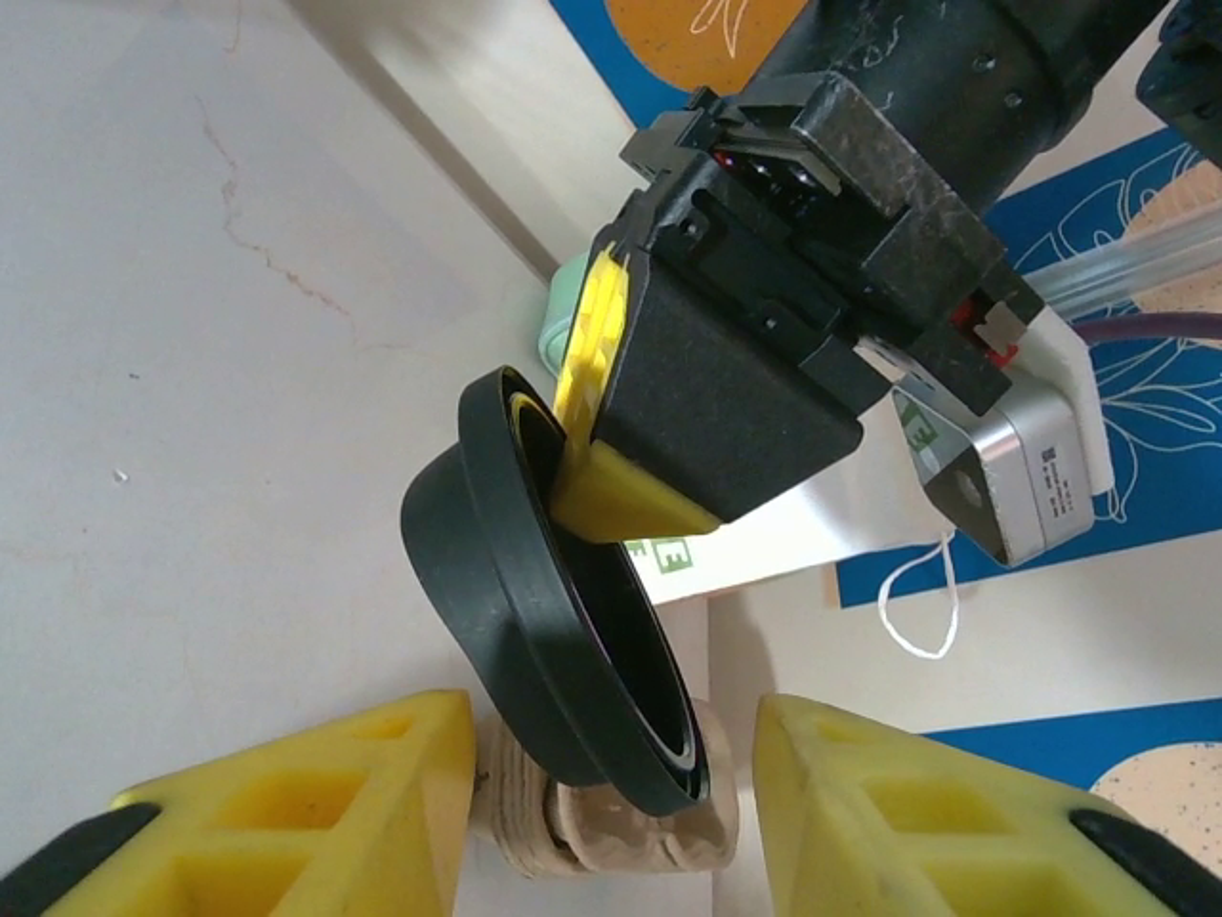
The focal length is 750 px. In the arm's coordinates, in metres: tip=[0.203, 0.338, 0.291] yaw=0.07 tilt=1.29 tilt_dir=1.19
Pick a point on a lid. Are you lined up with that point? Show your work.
Lid: pixel (516, 593)
Going straight down, the gripper lands: left of the picture
Gap right in the picture: about -0.004 m
Gap up in the picture: about 0.019 m
Picture right, in the arm's axes = (cos(yaw), sin(yaw)) = (cos(0.07), sin(0.07)) = (0.998, 0.070)
Picture up, in the arm's axes = (-sin(yaw), cos(yaw)) = (-0.070, 0.998)
Move = gap right * picture right + gap up * picture up = -0.004 * (0.998, 0.070) + 0.019 * (-0.070, 0.998) = (-0.005, 0.019) m
New position = tip + move = (0.203, 0.338) + (-0.005, 0.019) = (0.198, 0.357) m
Distance to move = sqrt((-0.005)^2 + 0.019^2) = 0.01965 m
Lined up (within 0.02 m)? 0.01965 < 0.02, so yes
